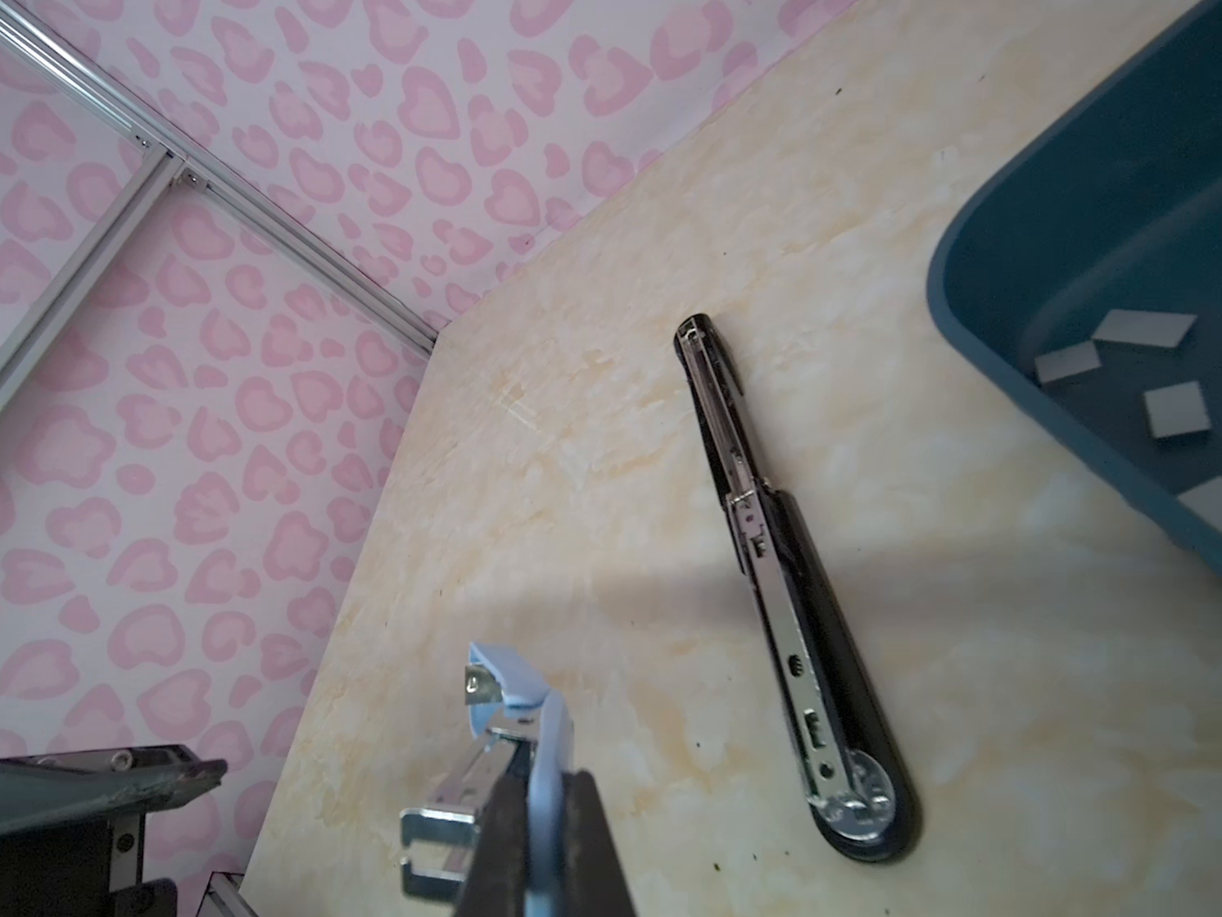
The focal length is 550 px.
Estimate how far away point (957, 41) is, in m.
0.331
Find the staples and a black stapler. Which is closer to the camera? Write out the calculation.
Staples: pixel (1144, 327), depth: about 19.8 cm
Black stapler: pixel (779, 579), depth: about 24.2 cm
Compare the depths: 19.8 < 24.2
Closer: staples
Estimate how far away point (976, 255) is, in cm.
20.8
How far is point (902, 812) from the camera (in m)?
0.191
